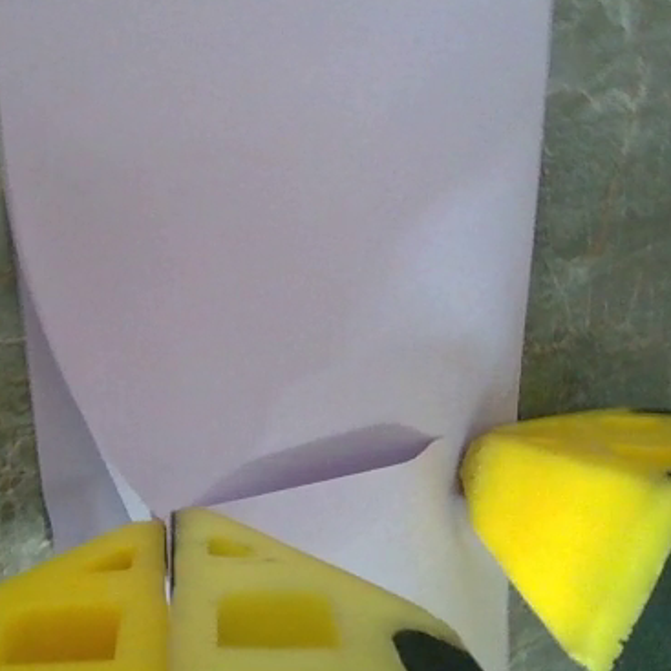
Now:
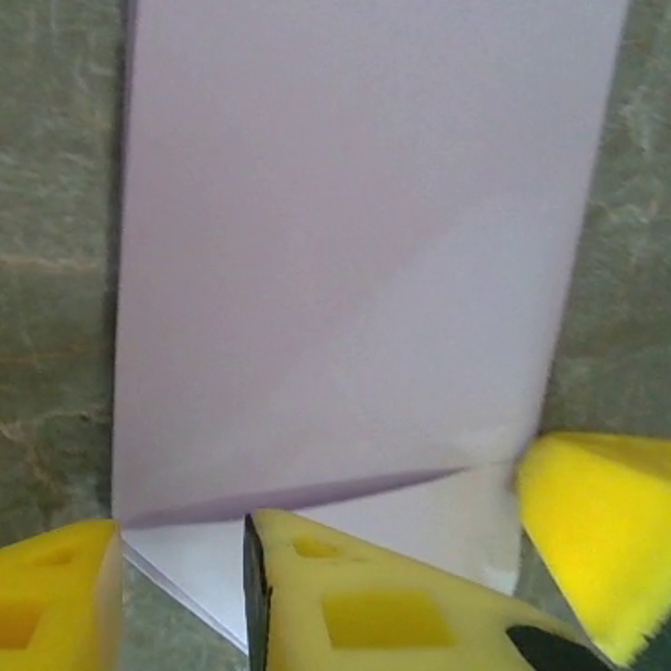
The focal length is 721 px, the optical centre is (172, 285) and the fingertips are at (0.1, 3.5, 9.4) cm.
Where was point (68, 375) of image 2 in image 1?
[3, 301]
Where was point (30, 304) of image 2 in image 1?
out of view
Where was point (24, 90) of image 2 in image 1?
out of view
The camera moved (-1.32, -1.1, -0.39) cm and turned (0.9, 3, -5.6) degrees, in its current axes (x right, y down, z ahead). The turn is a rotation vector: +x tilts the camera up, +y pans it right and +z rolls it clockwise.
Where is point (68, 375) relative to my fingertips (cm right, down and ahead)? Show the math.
In image 1: (3, 301)
Lens distortion: small
With the camera's turn undone = (3, 301) rotated by (-0.9, -3, 5.6) degrees = (-39, 294)
Shift in x = -39 - 68 = -107 px
Pixels from centre = -39 - 172 = -211 px
Depth = (focal length × move right - pixels from centre × move ahead) / shift = (721 × (-1.32) - (-211) × (-0.39)) / (-107) = (-951.72 - 82.29) / (-107) = -1034.01 / (-107) = 9.7 cm
Right of the camera = (x - centre x) × depth / focal length = (68 - 172) × 9.7 / 721 = -1.4 cm
Down from the camera = (y - centre y) × depth / focal length = (375 - 285) × 9.7 / 721 = 1.2 cm
From the fingertips = (right, down, depth) - fingertips = (-1.4, 1.2, 9.7) - (0.1, 3.5, 9.4) = (-1.5, -2.3, 0.3) cm
Between the fingers? no
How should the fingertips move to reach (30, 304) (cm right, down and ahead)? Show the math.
In image 1: out of view, so can't triangulate
Depth ≈ 9.3 cm
Right of the camera = (x - centre x) × depth / focal length = (30 - 172) × 9.3 / 721 = -1.8 cm
Down from the camera = (y - centre y) × depth / focal length = (304 - 285) × 9.3 / 721 = 0.2 cm
From the fingertips = (right, down, depth) - fingertips = (-1.8, 0.2, 9.3) - (0.1, 3.5, 9.4) = (-1.9, -3.3, -0.1) cm
Between the fingers? no
